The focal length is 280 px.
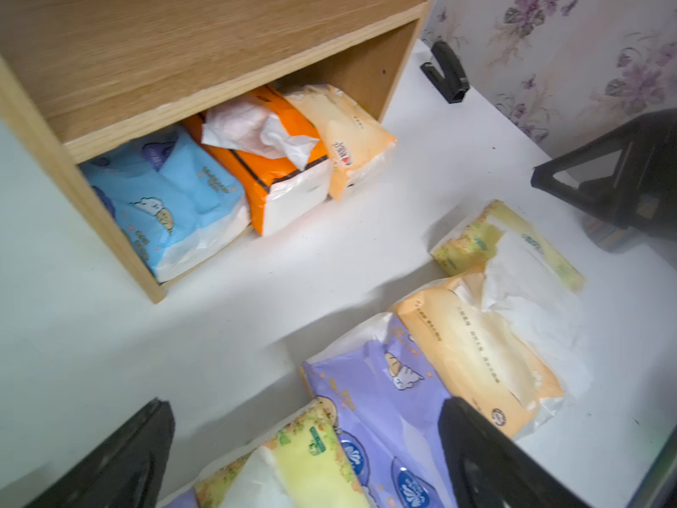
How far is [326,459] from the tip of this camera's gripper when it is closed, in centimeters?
12.0

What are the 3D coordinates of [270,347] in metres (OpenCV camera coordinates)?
(-0.065, 0.082, 0.262)

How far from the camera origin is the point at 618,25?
47.2cm

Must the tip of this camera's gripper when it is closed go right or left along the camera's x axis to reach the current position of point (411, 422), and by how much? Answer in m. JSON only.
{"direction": "right", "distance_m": 0.060}

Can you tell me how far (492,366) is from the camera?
0.255m

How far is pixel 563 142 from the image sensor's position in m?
0.575

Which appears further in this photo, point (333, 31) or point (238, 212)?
point (238, 212)

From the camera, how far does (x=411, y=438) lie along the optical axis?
0.202m

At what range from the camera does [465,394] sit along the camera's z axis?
240mm

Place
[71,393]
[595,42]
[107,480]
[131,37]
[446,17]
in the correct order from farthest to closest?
[446,17], [595,42], [71,393], [131,37], [107,480]

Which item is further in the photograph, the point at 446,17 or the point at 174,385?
the point at 446,17

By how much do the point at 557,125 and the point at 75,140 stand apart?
2.339 ft

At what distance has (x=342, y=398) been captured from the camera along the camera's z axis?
20.9 cm

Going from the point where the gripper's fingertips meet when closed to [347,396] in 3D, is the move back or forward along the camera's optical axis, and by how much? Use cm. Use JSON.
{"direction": "forward", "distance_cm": 11.3}

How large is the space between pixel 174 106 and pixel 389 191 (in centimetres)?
29.5

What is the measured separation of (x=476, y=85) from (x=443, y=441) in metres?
0.732

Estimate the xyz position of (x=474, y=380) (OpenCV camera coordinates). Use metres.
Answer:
(0.108, 0.096, 0.247)

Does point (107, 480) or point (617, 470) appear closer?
point (107, 480)

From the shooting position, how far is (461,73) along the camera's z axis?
0.513m

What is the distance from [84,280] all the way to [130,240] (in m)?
0.087

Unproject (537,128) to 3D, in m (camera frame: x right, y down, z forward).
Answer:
(0.381, -0.228, 0.599)

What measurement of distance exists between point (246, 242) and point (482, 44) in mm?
636

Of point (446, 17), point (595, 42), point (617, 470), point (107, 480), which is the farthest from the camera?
point (446, 17)

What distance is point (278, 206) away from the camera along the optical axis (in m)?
0.255

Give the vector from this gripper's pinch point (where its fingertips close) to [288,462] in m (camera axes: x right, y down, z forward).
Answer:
(-0.022, 0.076, 0.087)

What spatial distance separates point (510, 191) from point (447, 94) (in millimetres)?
201

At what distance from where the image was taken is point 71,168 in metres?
0.113
